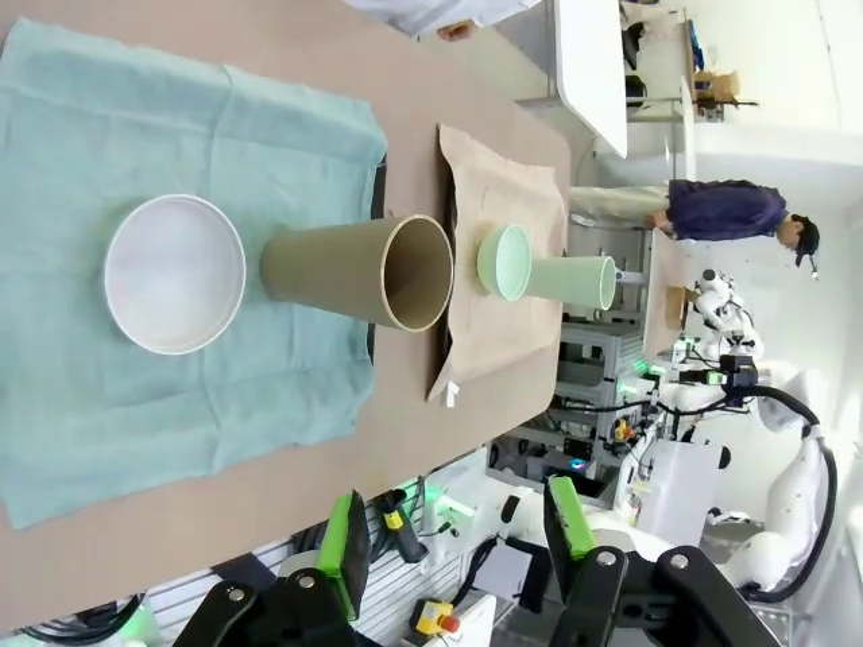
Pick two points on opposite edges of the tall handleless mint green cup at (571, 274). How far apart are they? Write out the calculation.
Actual size ≈ 7.3 cm
Opposite edges: (571, 258), (571, 303)
Apparent size = 303 − 258 = 45 px
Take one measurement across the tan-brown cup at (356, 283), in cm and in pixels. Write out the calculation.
Actual size ≈ 6.9 cm
Opposite edges: (356, 224), (356, 317)
Apparent size = 317 − 224 = 93 px
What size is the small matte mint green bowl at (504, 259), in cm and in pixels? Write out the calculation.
Actual size ≈ 11.0 cm
Opposite edges: (504, 227), (504, 298)
Apparent size = 298 − 227 = 71 px
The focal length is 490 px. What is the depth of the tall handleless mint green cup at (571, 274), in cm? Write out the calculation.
Depth = focal length × actual size / apparent size = 490 × 7.3 / 45 = 79.5 cm
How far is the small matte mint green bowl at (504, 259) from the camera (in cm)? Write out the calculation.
Depth = focal length × actual size / apparent size = 490 × 11.0 / 71 = 75.9 cm
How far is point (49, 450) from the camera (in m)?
0.287
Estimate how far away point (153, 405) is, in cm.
36.2
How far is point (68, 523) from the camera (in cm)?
31.2
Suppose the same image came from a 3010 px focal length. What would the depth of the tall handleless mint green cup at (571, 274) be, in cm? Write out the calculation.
Depth = focal length × actual size / apparent size = 3010 × 7.3 / 45 = 488.3 cm
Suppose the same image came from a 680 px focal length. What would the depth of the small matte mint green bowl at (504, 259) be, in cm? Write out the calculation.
Depth = focal length × actual size / apparent size = 680 × 11.0 / 71 = 105.4 cm
